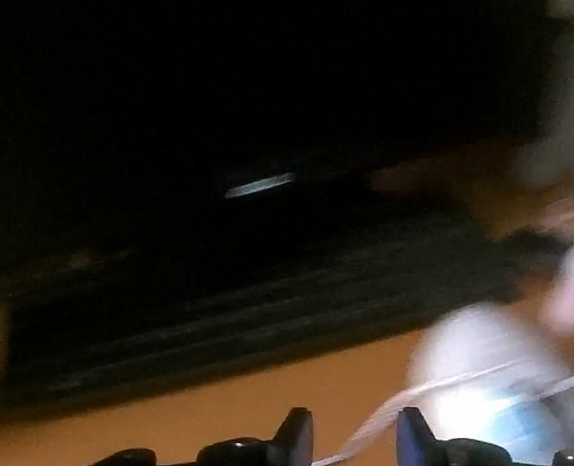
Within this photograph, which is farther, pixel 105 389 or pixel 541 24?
pixel 541 24

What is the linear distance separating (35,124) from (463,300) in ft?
1.114

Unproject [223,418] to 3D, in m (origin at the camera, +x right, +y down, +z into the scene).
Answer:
(-0.046, 0.125, 0.330)

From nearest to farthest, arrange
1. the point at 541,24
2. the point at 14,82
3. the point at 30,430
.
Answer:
the point at 14,82, the point at 30,430, the point at 541,24

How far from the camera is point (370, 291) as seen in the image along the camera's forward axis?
39.7 cm

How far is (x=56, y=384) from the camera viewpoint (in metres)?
0.326

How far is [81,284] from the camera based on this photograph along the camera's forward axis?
393 mm

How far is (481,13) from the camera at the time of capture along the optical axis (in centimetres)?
34.3

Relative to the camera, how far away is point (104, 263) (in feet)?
1.356

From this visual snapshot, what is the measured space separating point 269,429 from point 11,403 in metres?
0.191

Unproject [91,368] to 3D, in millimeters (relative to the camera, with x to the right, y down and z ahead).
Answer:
(-143, 92, 337)

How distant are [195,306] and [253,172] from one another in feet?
0.382

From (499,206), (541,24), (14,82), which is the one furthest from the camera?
(499,206)

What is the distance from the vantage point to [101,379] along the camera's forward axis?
0.331 meters

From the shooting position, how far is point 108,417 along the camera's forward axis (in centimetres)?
32.9

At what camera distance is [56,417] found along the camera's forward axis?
32.7cm

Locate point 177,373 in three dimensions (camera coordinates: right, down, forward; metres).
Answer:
(-0.079, 0.095, 0.340)

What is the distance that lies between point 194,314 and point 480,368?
209 millimetres

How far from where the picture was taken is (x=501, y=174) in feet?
1.928

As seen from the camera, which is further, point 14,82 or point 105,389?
point 105,389

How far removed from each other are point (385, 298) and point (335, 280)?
4.3 cm

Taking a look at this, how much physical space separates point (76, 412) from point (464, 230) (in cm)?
36.9

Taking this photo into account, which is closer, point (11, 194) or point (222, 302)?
point (11, 194)
